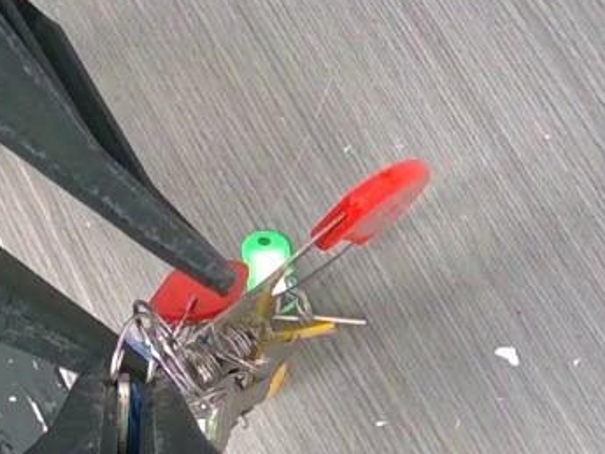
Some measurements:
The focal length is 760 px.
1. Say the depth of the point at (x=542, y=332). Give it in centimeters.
35.3 cm
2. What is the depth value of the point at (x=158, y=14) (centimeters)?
38.1 cm
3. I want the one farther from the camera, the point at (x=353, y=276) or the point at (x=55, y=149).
the point at (x=353, y=276)
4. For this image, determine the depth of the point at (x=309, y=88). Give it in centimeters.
37.2 cm
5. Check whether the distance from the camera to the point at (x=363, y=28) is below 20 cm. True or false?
false
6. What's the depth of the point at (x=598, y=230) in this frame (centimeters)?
35.7 cm
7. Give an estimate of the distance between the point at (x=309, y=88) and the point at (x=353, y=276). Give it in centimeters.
9.1 cm
